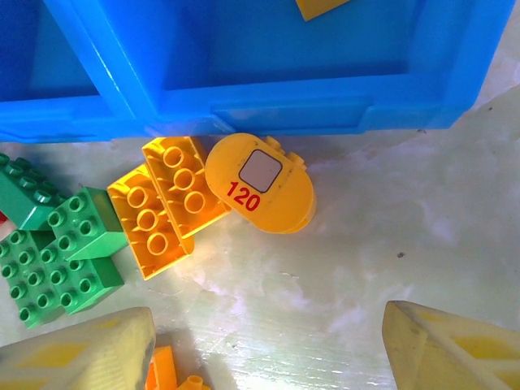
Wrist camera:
Input: Do I correct left or right to get aligned with the blue tray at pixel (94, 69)? Answer in JSON.
Output: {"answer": "left"}
Input: If I want the jaws centered on the blue tray vertically in the wrist view, how far up or down do I go, in millimeters? Answer in JSON. Positive means up.
Output: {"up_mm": 65}
Input: Tool tip moves 150 mm along its heading. Still short of the blue tray afterwards? Answer in JSON.
Output: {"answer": false}
